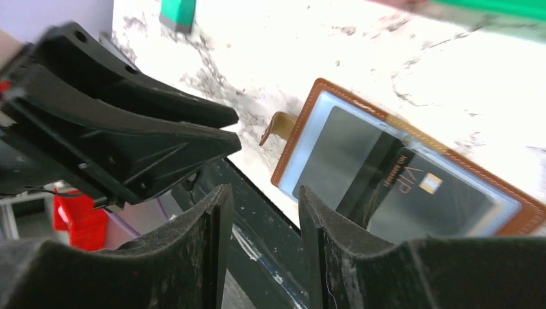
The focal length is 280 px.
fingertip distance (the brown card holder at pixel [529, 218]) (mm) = 140
